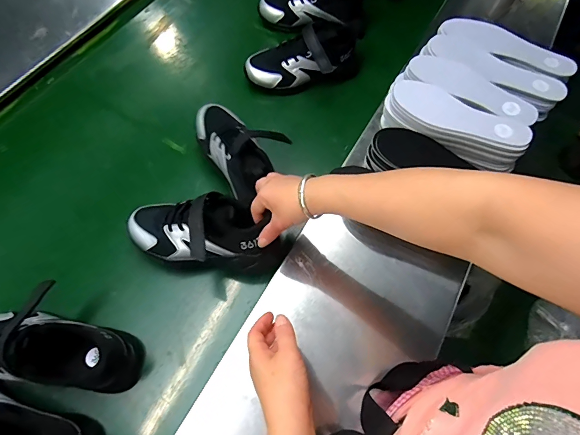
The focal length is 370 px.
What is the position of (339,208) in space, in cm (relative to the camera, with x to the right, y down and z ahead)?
(5.3, -0.9, 39.4)

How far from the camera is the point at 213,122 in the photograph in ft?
1.847

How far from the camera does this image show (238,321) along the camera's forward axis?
514mm

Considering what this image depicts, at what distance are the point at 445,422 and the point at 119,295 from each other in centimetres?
42.7

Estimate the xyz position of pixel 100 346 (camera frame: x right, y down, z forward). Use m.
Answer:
(-0.218, 0.149, 0.425)

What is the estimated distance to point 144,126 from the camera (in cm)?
65.9

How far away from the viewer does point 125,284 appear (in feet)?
1.701

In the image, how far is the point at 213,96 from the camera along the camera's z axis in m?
0.685

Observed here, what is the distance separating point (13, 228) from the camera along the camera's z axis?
56.1 cm

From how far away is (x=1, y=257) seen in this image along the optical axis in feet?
1.754

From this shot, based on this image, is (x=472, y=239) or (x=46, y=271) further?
(x=46, y=271)

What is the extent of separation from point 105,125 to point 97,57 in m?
0.153

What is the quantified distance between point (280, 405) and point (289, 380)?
0.071 feet

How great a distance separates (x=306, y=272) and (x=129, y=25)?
62.3cm

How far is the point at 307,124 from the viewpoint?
65.3 centimetres

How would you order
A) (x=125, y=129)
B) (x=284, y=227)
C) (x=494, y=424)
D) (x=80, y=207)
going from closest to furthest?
1. (x=494, y=424)
2. (x=284, y=227)
3. (x=80, y=207)
4. (x=125, y=129)

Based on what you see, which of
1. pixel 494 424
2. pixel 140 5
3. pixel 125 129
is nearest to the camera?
pixel 494 424

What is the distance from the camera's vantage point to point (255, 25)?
30.63 inches

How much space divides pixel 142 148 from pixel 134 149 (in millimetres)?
14

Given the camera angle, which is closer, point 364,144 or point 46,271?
point 46,271

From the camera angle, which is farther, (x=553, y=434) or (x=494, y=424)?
(x=494, y=424)

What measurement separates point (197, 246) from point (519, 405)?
346mm

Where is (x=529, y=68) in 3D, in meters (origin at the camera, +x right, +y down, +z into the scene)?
(0.429, -0.267, 0.659)
